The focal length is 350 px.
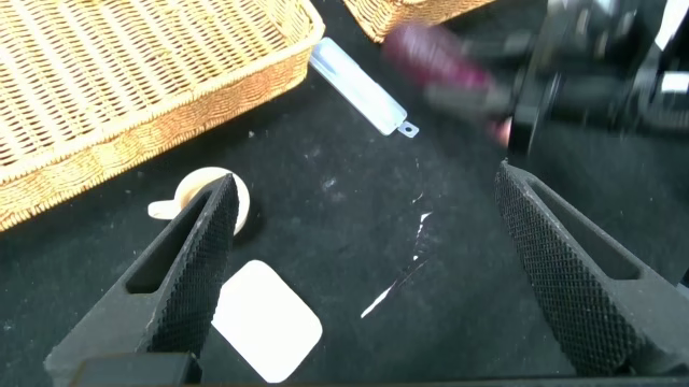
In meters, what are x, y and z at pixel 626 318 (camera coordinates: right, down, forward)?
(0.057, 0.025, 0.068)

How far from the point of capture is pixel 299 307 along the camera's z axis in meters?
0.29

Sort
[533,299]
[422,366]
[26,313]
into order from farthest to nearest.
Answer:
[533,299] → [422,366] → [26,313]

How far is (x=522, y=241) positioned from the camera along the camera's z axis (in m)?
0.10

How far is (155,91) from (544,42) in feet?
1.04

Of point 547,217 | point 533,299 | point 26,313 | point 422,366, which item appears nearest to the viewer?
point 547,217

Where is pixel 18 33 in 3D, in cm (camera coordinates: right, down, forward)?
(-26.5, -13.2, 28.7)

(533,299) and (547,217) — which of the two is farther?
(533,299)

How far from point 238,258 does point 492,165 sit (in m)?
0.30

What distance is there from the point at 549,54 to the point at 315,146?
20.9cm

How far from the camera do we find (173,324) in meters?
0.07

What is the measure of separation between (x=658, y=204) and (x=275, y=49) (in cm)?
54.6

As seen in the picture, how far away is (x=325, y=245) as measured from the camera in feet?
1.05

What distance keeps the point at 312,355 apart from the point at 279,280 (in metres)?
0.07

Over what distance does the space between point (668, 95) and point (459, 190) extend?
0.619 feet

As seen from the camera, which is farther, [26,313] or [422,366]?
[422,366]

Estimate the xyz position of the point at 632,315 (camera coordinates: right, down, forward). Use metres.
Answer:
(0.059, 0.025, 0.069)

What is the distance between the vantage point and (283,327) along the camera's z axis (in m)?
0.28

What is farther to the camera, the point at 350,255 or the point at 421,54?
the point at 350,255

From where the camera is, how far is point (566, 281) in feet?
0.28

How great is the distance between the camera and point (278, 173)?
1.080 ft

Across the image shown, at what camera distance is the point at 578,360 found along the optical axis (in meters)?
0.08

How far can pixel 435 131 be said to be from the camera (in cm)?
40.1
